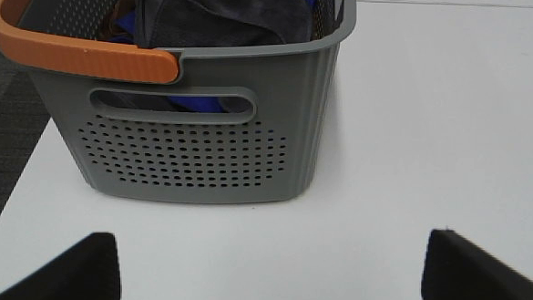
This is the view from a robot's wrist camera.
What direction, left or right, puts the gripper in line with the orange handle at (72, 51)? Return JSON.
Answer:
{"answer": "left"}
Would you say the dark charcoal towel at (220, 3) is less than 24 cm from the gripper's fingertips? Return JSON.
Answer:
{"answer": false}
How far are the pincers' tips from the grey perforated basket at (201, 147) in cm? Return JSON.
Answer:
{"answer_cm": 25.1}
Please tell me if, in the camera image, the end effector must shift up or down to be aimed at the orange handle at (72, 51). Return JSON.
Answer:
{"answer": "up"}
